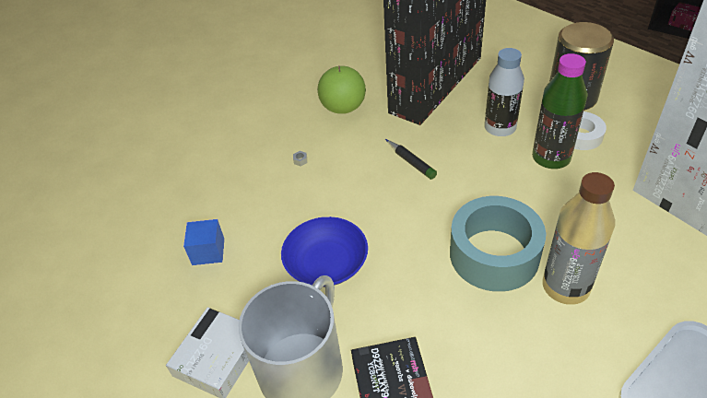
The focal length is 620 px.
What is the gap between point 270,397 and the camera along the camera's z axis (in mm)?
629

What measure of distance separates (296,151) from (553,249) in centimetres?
40.3

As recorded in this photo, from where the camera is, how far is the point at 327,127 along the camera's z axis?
0.94 metres

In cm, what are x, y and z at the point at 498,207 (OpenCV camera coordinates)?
(17.4, 1.1, 74.5)

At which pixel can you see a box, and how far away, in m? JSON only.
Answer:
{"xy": [394, 385], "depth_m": 0.619}

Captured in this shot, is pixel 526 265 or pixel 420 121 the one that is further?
pixel 420 121

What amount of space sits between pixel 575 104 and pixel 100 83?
772 mm

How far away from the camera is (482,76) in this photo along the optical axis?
0.99 metres

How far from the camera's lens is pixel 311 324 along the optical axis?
0.68 m

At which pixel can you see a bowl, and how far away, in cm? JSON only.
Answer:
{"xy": [324, 250], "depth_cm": 77.2}

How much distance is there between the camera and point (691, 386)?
0.62 m

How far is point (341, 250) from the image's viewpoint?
0.77m

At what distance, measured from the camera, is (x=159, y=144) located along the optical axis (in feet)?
3.08

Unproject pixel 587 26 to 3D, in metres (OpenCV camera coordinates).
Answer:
(0.331, -0.244, 0.875)

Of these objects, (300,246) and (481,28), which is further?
(481,28)

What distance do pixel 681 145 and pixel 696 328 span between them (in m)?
0.21

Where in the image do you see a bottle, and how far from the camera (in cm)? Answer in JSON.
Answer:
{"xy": [580, 240], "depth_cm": 61.8}

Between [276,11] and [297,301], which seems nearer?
[297,301]

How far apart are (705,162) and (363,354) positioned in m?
0.44

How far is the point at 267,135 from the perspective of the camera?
3.062ft
